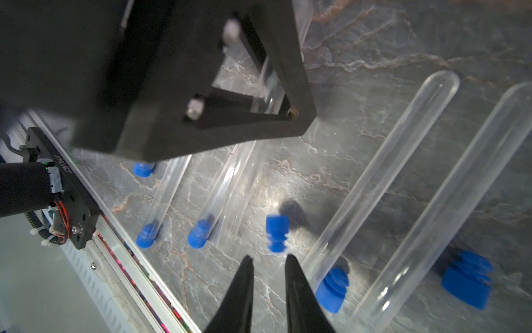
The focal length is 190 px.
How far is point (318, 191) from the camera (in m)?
0.124
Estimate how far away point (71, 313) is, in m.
0.283
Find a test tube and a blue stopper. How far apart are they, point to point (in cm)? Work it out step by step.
Test tube: at (436, 91), depth ≈ 9.7 cm
Blue stopper: at (466, 281), depth ≈ 8.8 cm
Difference in the image plane ≈ 8.7 cm
Depth difference = 9.7 - 8.8 = 0.9 cm
Total distance = √(difference in the image plane² + depth difference²) = √(8.7² + 0.9²) = 8.7 cm
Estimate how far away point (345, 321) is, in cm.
12.2
